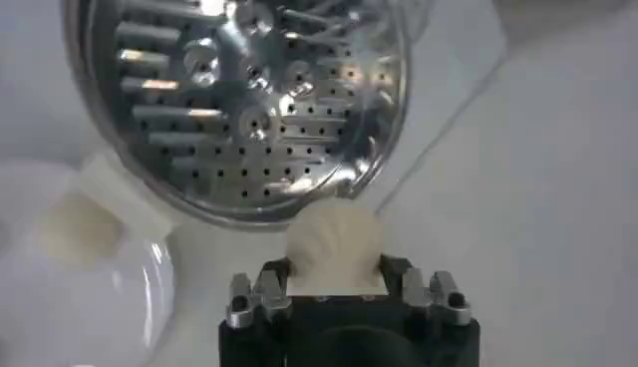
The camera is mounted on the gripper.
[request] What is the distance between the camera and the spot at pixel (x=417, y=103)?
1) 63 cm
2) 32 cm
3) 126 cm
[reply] 1) 63 cm
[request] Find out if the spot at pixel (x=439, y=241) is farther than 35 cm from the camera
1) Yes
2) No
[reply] 1) Yes
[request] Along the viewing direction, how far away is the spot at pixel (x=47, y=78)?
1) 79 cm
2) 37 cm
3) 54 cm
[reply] 2) 37 cm
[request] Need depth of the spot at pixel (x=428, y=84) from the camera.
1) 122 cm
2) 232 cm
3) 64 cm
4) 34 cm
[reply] 3) 64 cm
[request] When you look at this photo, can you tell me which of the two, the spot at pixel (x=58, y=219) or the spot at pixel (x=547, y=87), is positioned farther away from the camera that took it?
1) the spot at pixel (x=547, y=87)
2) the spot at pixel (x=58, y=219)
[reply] 1) the spot at pixel (x=547, y=87)
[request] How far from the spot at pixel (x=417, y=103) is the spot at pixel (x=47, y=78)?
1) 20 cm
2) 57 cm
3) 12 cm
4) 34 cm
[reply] 2) 57 cm
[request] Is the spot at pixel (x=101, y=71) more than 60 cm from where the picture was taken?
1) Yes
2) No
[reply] 2) No
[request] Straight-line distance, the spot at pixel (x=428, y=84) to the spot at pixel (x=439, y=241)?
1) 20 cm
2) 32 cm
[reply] 2) 32 cm
